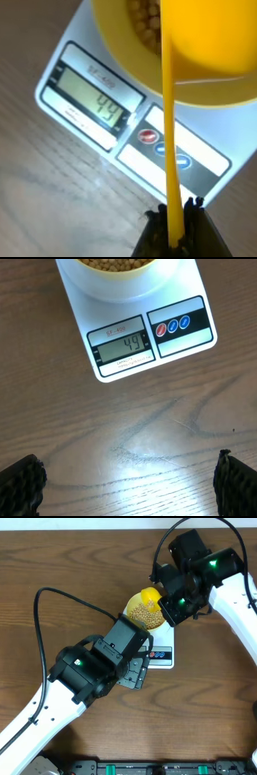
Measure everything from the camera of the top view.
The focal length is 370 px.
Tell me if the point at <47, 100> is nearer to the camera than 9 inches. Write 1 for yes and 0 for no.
0
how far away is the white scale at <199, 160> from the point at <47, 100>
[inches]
About 4.7 inches
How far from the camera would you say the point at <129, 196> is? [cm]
About 29.5 centimeters
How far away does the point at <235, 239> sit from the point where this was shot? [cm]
About 27.6 centimeters
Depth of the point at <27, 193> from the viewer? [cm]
About 32.6 centimeters
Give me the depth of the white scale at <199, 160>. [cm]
About 24.8 centimeters
